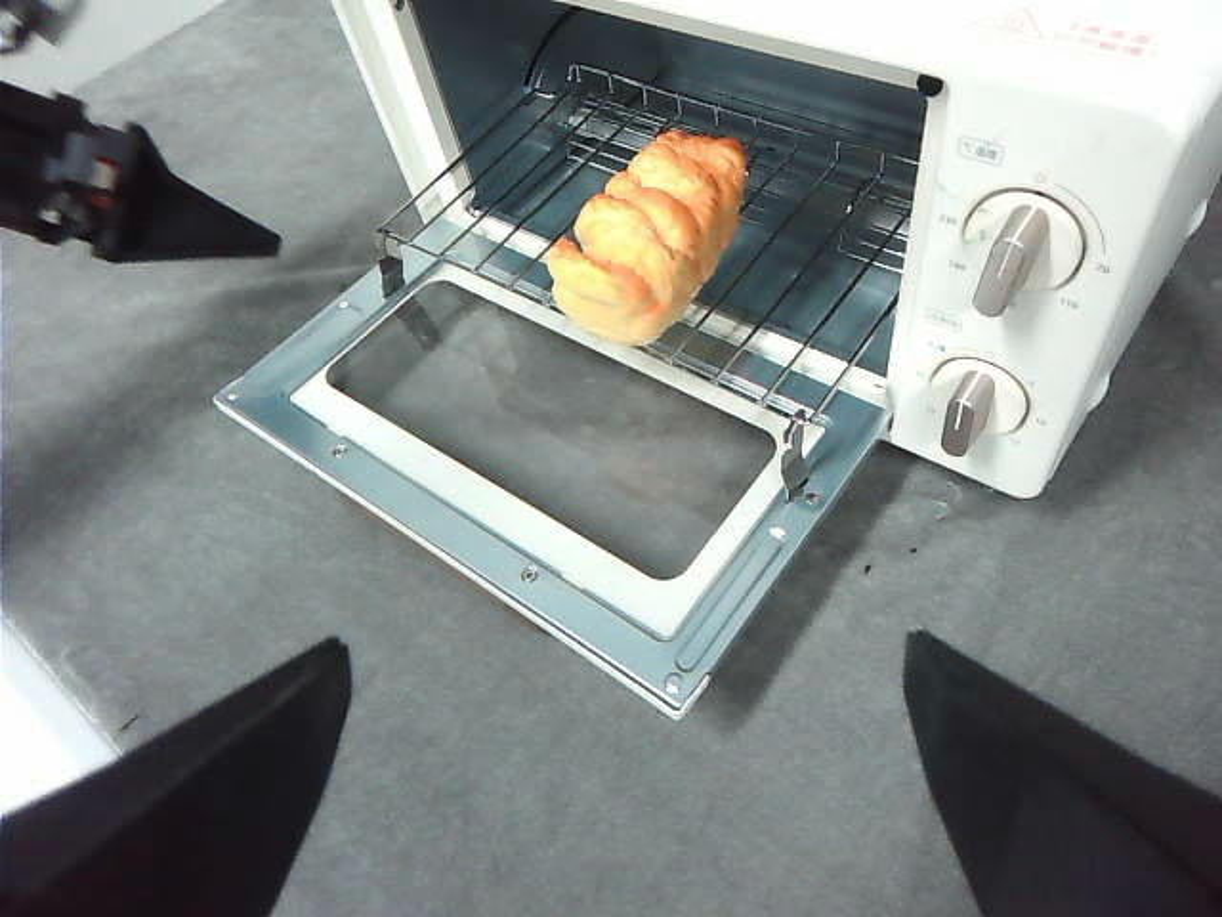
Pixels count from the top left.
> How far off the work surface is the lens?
34.6 centimeters
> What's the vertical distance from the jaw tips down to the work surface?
23.0 centimeters
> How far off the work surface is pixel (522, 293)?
2.5 centimeters
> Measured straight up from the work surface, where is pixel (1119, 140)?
19.3 centimeters
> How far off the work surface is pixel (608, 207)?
12.5 centimeters
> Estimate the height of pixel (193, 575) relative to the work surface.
0.0 centimeters
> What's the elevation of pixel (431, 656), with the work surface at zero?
0.0 centimeters
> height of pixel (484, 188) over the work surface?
5.2 centimeters
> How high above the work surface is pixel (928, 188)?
15.9 centimeters
